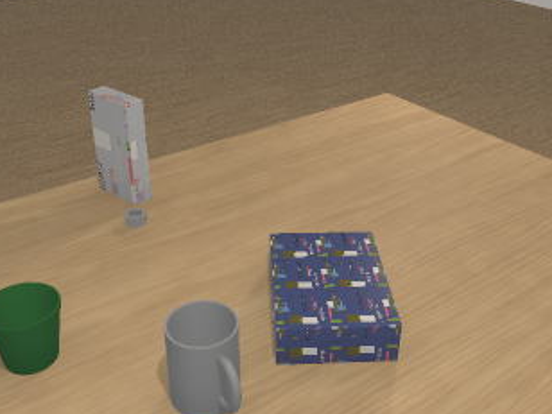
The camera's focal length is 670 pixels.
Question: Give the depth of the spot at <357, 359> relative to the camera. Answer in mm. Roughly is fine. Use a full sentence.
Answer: Seen from the camera, the spot at <357, 359> lies at a depth of 805 mm.

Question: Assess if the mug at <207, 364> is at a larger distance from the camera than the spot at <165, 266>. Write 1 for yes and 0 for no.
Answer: 0

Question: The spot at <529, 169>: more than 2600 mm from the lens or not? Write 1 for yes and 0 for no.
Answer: 0

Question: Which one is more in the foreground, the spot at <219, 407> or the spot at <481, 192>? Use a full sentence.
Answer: Weighing the spot at <219, 407> against the spot at <481, 192> for camera distance, the nearer is the spot at <219, 407>.

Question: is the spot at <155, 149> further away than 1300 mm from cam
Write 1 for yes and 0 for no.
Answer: 1

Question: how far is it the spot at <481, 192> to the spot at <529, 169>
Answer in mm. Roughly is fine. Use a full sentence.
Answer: Taking depth into account, the spot at <481, 192> and the spot at <529, 169> are 153 mm apart.

